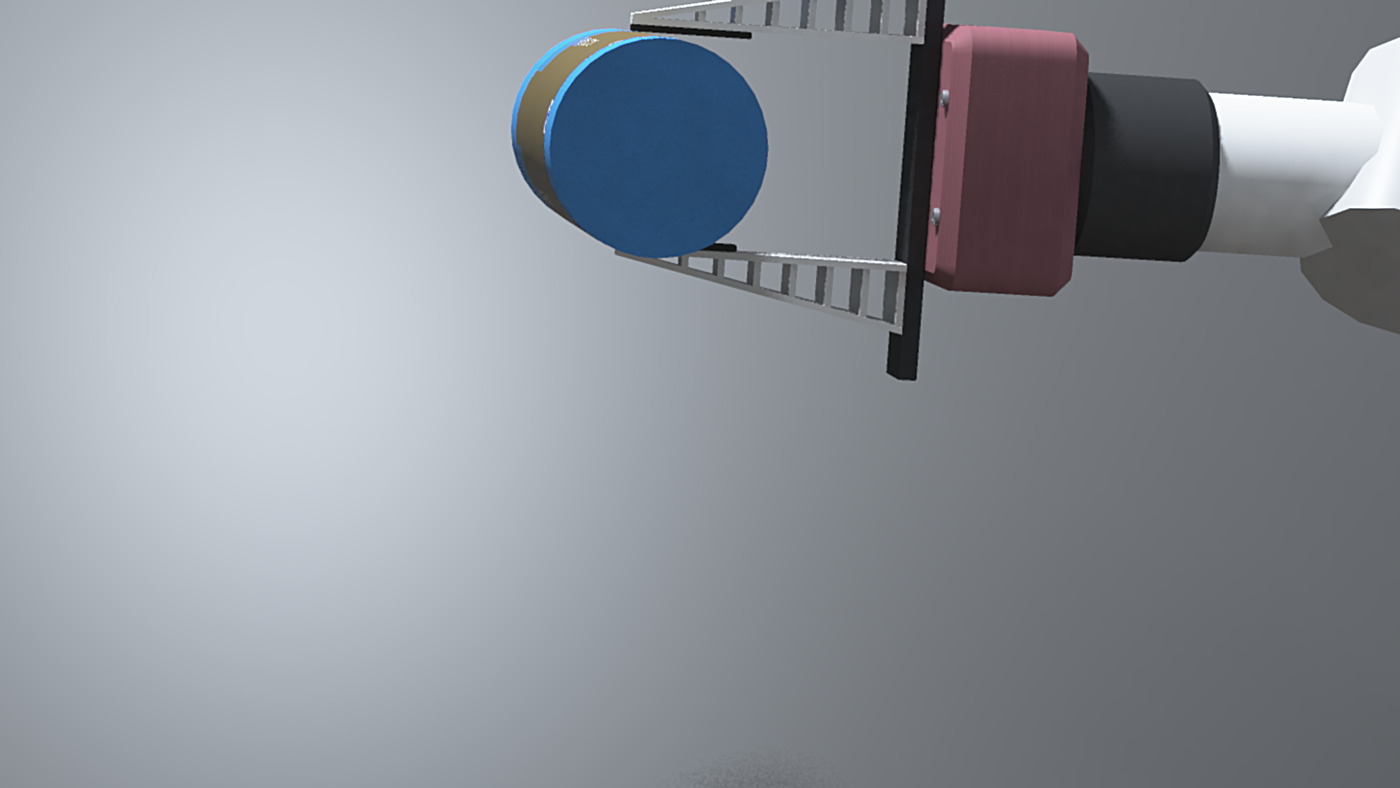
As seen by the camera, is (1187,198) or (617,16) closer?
(1187,198)

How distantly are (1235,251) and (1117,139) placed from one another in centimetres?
5.7

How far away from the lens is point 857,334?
4.695 ft

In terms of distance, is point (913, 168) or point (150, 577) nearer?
point (913, 168)

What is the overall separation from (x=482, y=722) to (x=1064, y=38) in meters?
0.329

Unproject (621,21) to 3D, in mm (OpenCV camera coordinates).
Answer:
(-29, -138, 1502)

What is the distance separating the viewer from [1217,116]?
1181 millimetres

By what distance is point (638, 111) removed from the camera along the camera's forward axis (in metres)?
1.092

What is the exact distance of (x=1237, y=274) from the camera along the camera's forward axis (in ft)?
4.754

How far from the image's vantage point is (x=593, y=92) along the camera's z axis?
1090mm

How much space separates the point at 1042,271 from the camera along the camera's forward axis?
1.166 m

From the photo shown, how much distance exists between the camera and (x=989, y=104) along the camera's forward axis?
1159 mm

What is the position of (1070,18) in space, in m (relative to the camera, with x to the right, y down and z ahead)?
(0.138, -0.140, 1.509)

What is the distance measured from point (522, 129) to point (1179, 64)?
40.6 cm

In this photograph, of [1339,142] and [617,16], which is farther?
[617,16]

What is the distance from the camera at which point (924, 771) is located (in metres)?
1.339

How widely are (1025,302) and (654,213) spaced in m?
0.368
